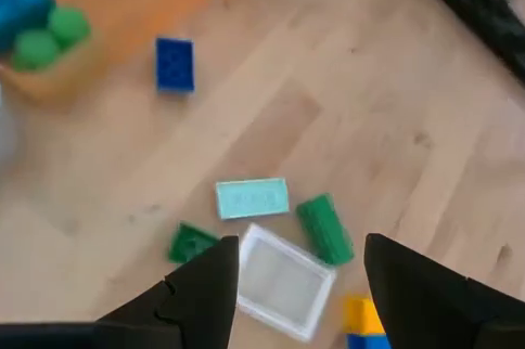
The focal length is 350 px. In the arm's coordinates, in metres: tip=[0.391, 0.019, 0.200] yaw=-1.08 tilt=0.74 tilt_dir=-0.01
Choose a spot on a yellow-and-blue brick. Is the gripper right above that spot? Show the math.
Yellow-and-blue brick: at (368, 335)
Spot straight below the gripper: (182, 270)
Error right in the image ≈ 0.155 m
Error up in the image ≈ -0.053 m
Image right, in the arm's axes = (cos(yaw), sin(yaw)) = (cos(-1.08), sin(-1.08)) = (0.471, -0.882)
Image up, in the arm's axes = (-sin(yaw), cos(yaw)) = (0.882, 0.471)
Move = error right × image right + error up × image up = 0.155 × (0.471, -0.882) + (-0.053) × (0.882, 0.471) = (0.026, -0.162) m
Target = tip + move = (0.391, 0.019) + (0.026, -0.162) = (0.417, -0.143) m
Length of the move = √(0.026² + (-0.162)²) = 0.164 m
Lined up (within 0.02 m)? 0.164 ≥ 0.02, so no
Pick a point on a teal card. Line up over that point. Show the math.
Teal card: at (251, 198)
Spot straight below the gripper: (182, 270)
Error right in the image ≈ 0.054 m
Error up in the image ≈ 0.062 m
Image right, in the arm's axes = (cos(yaw), sin(yaw)) = (cos(-1.08), sin(-1.08)) = (0.471, -0.882)
Image up, in the arm's axes = (-sin(yaw), cos(yaw)) = (0.882, 0.471)
Move = error right × image right + error up × image up = 0.054 × (0.471, -0.882) + 0.062 × (0.882, 0.471) = (0.080, -0.018) m
Target = tip + move = (0.391, 0.019) + (0.080, -0.018) = (0.471, 0.001) m
Length of the move = √(0.080² + (-0.018)²) = 0.082 m
Lined up before the move (within 0.02 m)? 0.082 ≥ 0.02, so no
